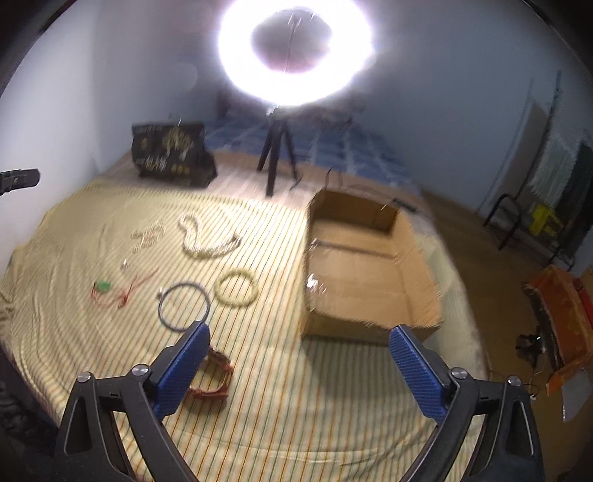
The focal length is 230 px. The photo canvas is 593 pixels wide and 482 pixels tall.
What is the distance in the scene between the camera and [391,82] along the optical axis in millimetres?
1157

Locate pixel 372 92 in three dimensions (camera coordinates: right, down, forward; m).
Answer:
(0.526, -1.173, 1.242)

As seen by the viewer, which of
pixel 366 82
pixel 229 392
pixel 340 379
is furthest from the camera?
pixel 366 82

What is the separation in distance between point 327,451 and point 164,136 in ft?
1.997

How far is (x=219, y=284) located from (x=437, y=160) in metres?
1.890

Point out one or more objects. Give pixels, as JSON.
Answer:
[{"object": "reddish bracelet", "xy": [215, 382]}]

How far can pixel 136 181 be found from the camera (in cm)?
44.7

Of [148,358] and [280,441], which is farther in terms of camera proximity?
[148,358]

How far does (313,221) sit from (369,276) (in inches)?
5.55

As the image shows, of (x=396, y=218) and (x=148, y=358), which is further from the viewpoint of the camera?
(x=396, y=218)

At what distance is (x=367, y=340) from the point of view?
0.801 ft

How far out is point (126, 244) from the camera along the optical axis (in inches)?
12.10

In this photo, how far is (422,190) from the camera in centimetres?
163.3

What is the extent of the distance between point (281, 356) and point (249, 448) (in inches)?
4.39

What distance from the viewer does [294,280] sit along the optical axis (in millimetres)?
316

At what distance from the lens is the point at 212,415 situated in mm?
176

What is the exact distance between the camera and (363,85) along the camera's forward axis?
121.8 centimetres

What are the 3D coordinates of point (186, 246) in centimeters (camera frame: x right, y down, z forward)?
(-17.4, -1.8, 32.5)
